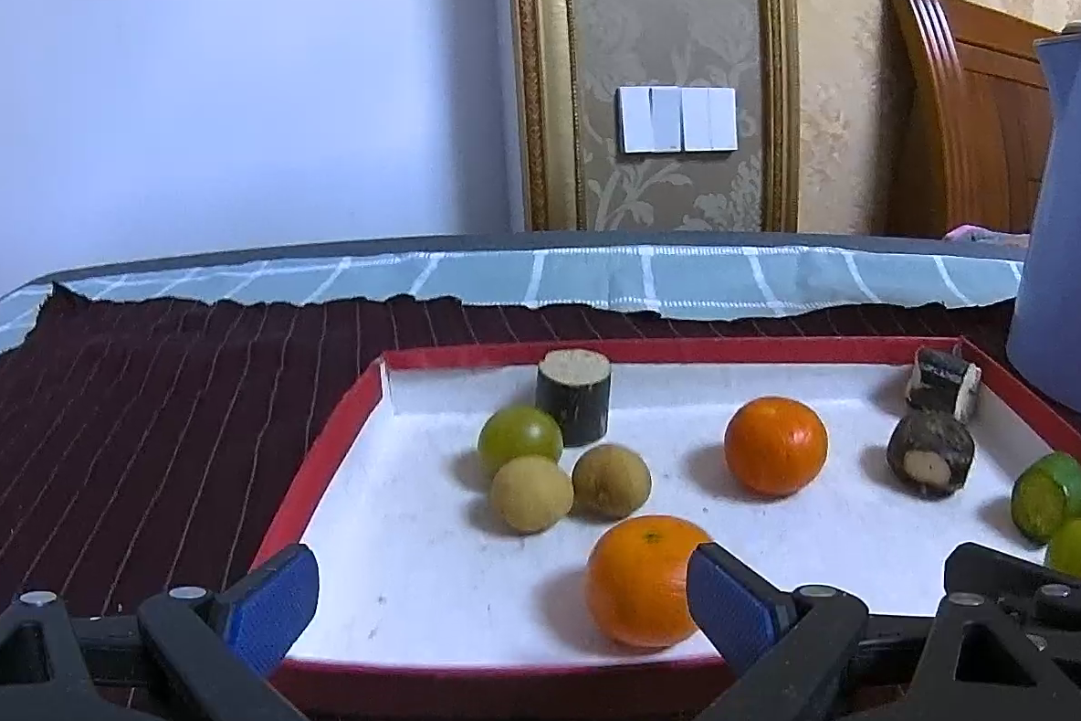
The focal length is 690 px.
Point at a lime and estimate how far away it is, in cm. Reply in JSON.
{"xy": [518, 430], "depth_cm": 27.0}
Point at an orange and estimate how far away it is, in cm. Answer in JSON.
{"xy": [639, 558], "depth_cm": 19.2}
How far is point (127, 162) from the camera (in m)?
0.831
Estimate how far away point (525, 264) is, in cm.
56.4
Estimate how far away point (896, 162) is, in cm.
97.8
